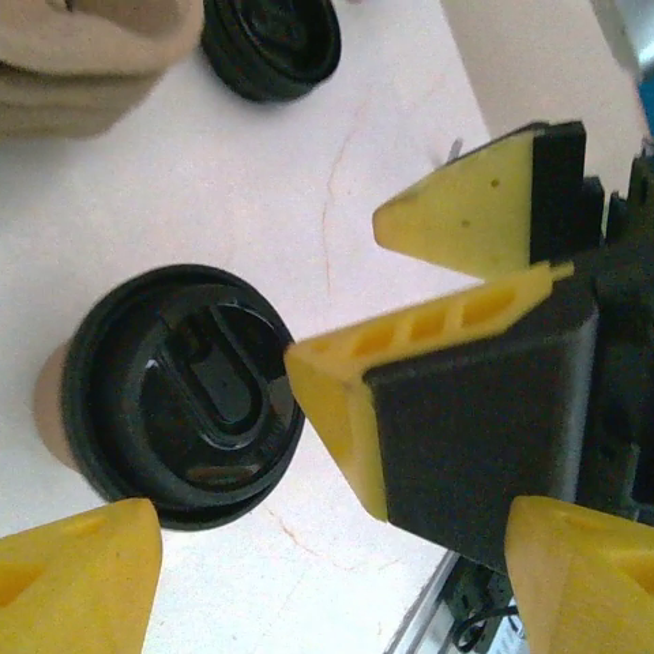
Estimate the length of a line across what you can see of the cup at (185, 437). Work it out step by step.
True size ≈ 8.6 cm
Edges: (158, 268), (201, 529)
Size in the image = √((201 − 158)² + (529 − 268)²) = 265 px
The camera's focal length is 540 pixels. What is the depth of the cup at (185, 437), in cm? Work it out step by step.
Depth = focal length × true size ÷ size in the image = 540 × 8.6 ÷ 265 = 17.5 cm
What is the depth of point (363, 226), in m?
0.397
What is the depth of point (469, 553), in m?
0.104
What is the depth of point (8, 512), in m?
0.216
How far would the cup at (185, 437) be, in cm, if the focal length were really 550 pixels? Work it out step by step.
Depth = focal length × true size ÷ size in the image = 550 × 8.6 ÷ 265 = 17.8 cm
